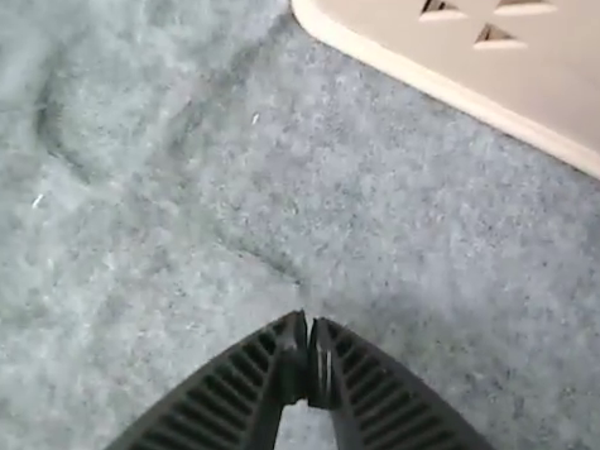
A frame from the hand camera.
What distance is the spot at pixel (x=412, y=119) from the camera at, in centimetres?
around 16.5 centimetres
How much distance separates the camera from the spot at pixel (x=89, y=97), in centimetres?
around 16.4 centimetres
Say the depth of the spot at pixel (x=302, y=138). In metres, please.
around 0.163 metres
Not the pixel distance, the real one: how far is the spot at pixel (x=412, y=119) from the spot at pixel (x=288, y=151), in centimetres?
around 3.7 centimetres
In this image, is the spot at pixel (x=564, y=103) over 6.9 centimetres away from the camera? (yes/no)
yes
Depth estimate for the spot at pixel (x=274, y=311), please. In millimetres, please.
around 153 millimetres
